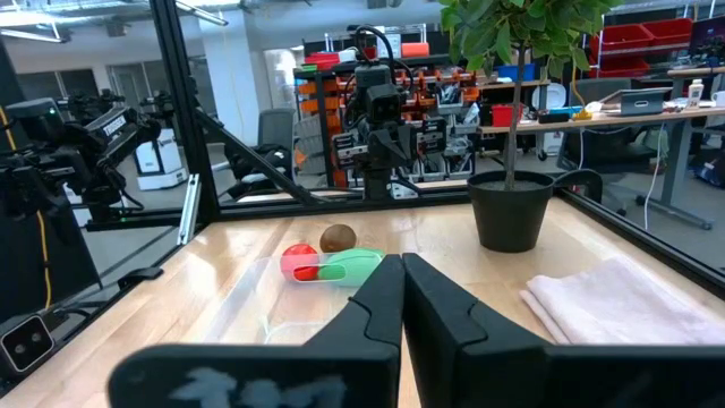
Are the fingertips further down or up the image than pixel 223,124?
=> In the image, the fingertips appear further down.
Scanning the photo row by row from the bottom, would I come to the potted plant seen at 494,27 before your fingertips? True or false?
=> False.
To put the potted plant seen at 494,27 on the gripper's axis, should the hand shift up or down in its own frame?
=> It's up in the gripper's frame.
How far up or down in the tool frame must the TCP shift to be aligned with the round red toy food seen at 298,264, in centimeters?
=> You'd move 18.7 cm down.
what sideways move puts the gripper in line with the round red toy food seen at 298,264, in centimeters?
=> About 9.8 cm to the left, I think.
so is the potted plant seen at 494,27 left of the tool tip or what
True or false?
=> false
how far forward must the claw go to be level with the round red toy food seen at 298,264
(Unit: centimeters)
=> Close to 32.8 cm.
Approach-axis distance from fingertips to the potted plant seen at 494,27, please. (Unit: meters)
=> It's 0.343 m.
